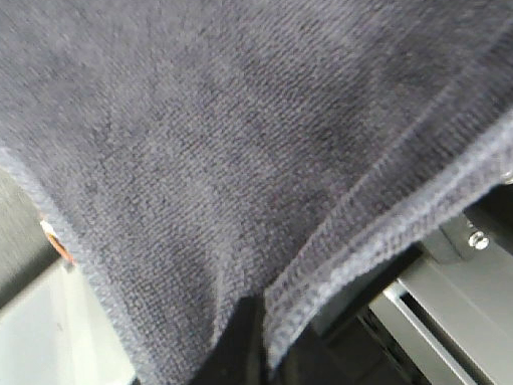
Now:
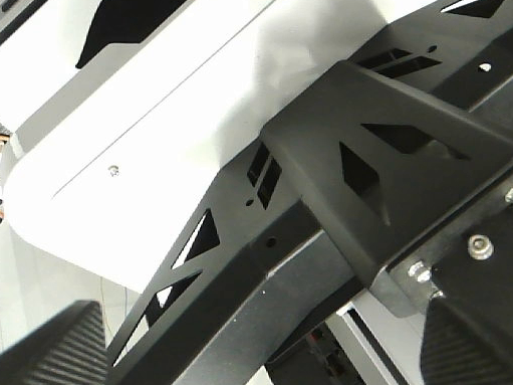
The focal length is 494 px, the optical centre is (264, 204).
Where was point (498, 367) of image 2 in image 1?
on the gripper
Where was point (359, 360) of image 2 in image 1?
[417, 349]
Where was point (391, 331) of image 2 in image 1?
[443, 304]
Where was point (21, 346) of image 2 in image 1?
on the gripper
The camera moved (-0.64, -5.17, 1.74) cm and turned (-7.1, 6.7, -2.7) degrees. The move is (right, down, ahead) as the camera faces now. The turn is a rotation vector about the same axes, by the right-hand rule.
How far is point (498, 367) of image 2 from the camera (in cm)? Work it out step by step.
Match in image 1: it moves with the camera, so can't triangulate
Depth by eye ~ 8.8 cm
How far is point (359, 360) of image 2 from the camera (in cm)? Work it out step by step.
Match in image 1: (417, 349)
Lens distortion: small
Without the rotation = (417, 349) rotated by (7.1, -6.7, 2.7) degrees = (347, 287)
Disparity in y = 287 - 360 = -73 px
Pixels from centre = 287 - 204 = 83 px
Depth = (focal length * move down - pixels from centre * move ahead) / disparity = (494 * (-5.17) - 83 * 1.74) / (-73) = (-2553.98 - 144.42) / (-73) = -2698.4 / (-73) = 37.0 cm
